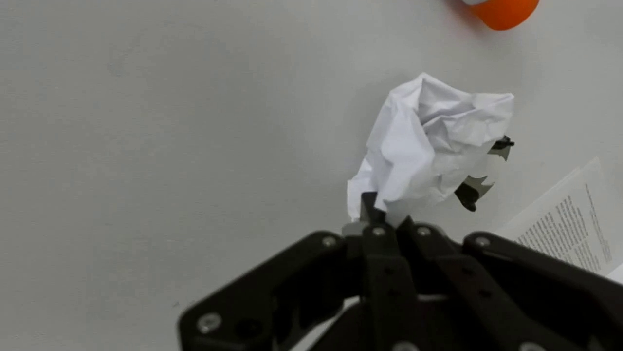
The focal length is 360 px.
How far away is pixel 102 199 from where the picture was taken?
0.17 metres

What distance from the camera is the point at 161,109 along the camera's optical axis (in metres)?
0.16

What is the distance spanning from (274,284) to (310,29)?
0.391 feet

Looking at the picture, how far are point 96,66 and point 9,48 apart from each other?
0.091ft

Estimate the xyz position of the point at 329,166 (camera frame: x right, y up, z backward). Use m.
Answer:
(0.009, 0.006, -0.209)

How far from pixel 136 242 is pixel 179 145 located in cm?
6.2

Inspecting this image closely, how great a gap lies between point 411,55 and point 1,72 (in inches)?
7.10

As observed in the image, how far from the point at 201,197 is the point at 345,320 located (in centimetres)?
12.5

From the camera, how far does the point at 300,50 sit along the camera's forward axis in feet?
0.55

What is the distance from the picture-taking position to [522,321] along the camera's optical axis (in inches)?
3.02

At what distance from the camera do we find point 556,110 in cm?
24.9

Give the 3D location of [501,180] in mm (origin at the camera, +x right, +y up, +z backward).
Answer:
(140, -3, -267)

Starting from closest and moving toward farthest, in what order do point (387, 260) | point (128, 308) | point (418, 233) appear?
point (387, 260) < point (418, 233) < point (128, 308)

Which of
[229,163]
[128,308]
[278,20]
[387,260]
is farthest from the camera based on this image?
[128,308]

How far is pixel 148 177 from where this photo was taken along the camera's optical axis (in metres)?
0.17

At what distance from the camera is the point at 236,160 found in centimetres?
18.7

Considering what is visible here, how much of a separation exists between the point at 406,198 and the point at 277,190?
8.9cm

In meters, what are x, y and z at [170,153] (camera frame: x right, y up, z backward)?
(-0.070, 0.011, -0.173)

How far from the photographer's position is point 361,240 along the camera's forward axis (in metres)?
0.12

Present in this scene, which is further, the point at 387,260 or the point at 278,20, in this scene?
the point at 278,20

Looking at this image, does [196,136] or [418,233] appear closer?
[418,233]

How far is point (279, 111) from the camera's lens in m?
0.18

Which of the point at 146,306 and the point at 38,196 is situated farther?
the point at 146,306
